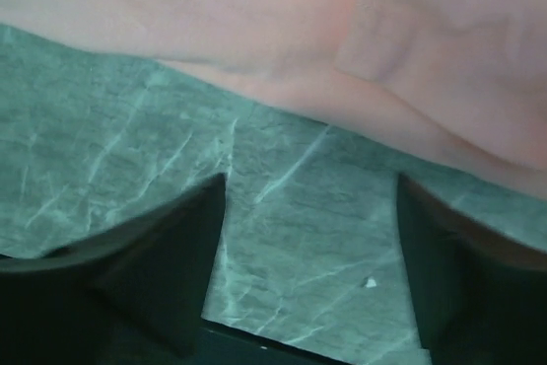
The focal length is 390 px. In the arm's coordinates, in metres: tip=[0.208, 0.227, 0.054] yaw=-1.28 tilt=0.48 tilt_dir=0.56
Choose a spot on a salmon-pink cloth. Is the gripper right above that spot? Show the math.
Salmon-pink cloth: at (456, 32)
Where the gripper would land: (325, 137)
Offset right in the image ≈ 0.055 m
Offset up in the image ≈ 0.051 m
Image right, in the arm's axes = (cos(yaw), sin(yaw)) = (cos(-1.28), sin(-1.28)) = (0.287, -0.958)
Image up, in the arm's axes = (-sin(yaw), cos(yaw)) = (0.958, 0.287)
Move = offset right · image right + offset up · image up = 0.055 · (0.287, -0.958) + 0.051 · (0.958, 0.287) = (0.065, -0.038) m
Target = tip + move = (0.208, 0.227) + (0.065, -0.038) = (0.273, 0.189) m
Length of the move = √(0.065² + (-0.038)²) = 0.075 m
Lined up (within 0.02 m)? 0.075 ≥ 0.02, so no
